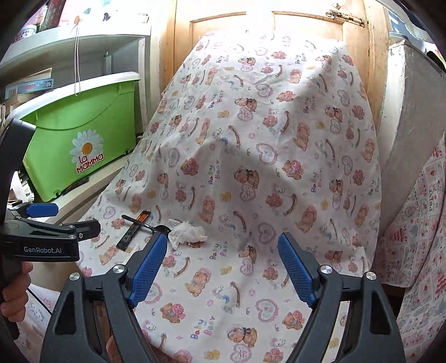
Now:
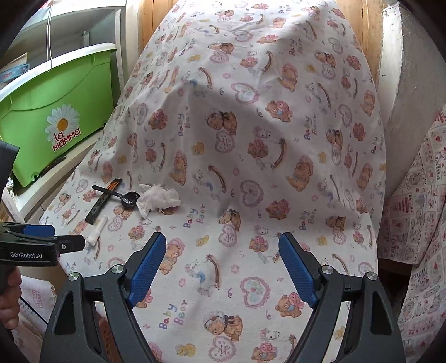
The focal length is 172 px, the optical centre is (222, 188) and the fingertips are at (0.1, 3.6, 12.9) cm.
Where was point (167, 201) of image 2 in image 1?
[195, 237]
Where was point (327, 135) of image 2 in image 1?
[330, 185]
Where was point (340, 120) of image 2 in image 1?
[342, 171]
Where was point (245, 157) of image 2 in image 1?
[263, 206]
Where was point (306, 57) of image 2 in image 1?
[317, 114]
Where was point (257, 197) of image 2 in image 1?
[271, 237]
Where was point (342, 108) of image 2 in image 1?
[344, 159]
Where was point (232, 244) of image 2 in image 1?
[249, 273]
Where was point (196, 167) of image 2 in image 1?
[223, 212]
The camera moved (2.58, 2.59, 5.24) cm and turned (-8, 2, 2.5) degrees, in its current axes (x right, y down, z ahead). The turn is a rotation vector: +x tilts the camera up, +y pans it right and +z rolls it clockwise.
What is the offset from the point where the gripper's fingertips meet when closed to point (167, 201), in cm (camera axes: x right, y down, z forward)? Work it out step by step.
Same point in image 1: (195, 237)
Lens distortion: too large to triangulate
Depth ≈ 23.1 cm
Right of the camera ≈ -7.8 cm
Down from the camera ≈ 1.9 cm
From the fingertips = (right, down, depth) - fingertips = (-7.8, 1.9, 23.1) - (0.1, 3.6, 12.9) = (-7.9, -1.7, 10.2) cm
Would closing now pinch that exact spot? no
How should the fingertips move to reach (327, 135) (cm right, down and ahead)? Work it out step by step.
Same point in image 1: (330, 185)
Lens distortion: too large to triangulate
Depth ≈ 19.4 cm
Right of the camera ≈ 14.2 cm
Down from the camera ≈ -7.3 cm
From the fingertips = (right, down, depth) - fingertips = (14.2, -7.3, 19.4) - (0.1, 3.6, 12.9) = (14.1, -10.9, 6.5) cm
Would closing now pinch that exact spot? no
